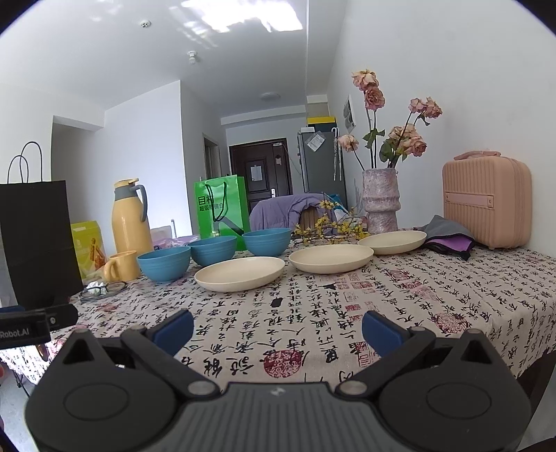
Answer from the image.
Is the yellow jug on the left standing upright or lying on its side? The yellow jug is standing upright.
how far is the point at x=351, y=171 from the round flush lamp near x=270, y=96 in real life
In meters, please. 2.14 m
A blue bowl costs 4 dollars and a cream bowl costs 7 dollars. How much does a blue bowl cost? 4 dollars
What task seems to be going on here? A gripper seems to be getting ready to pick up or arrange dishes on a table.
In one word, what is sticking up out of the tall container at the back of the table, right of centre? Flowers
